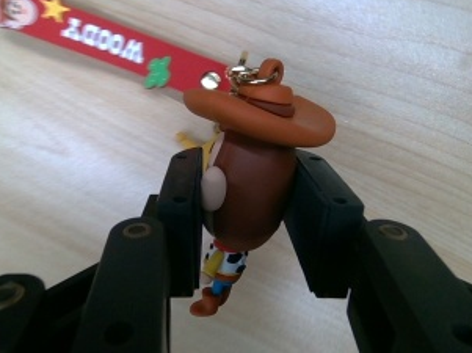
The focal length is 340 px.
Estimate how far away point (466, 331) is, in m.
0.048
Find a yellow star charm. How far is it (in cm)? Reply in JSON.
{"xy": [55, 8], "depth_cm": 13.3}
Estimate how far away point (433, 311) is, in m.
0.050
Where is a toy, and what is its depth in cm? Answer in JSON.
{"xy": [272, 121], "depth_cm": 7.6}
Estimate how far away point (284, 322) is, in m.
0.156
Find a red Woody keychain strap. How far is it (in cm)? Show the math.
Pixel: (170, 66)
Edge pixels: (101, 60), (116, 23)
Size in pixels = √((116 − 101)² + (60 − 23)²) = 40 px
Physical size ≈ 1.6 cm
Distance = focal length × physical size ÷ size in pixels = 340 × 1.6 ÷ 40 = 13.6 cm
